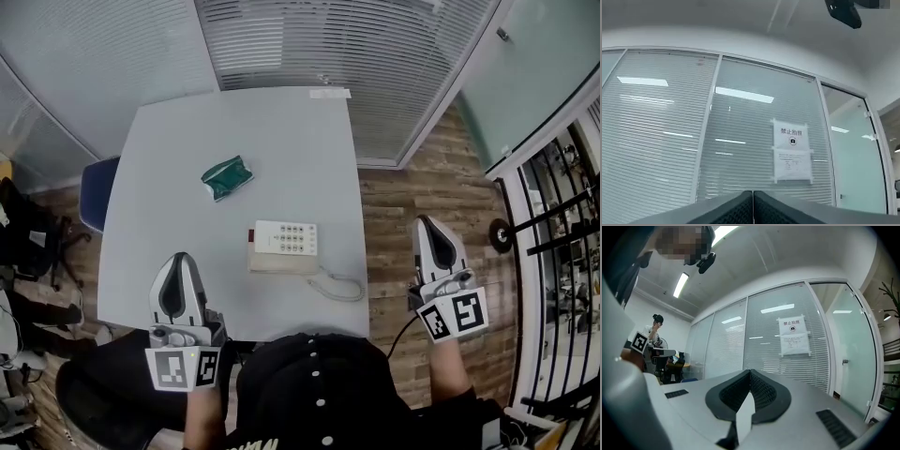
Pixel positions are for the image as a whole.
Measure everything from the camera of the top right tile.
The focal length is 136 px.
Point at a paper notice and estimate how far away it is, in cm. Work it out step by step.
Position in the image: (791, 155)
Edge pixels: (791, 123), (793, 180)
Span in pixels = √((793 − 791)² + (180 − 123)²) = 57 px
Real span ≈ 45.1 cm
Distance = focal length × real span / span in pixels = 136 × 45.1 / 57 = 107.6 cm
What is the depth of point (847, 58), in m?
1.91
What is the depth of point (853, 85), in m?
1.65
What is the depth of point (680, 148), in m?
0.84
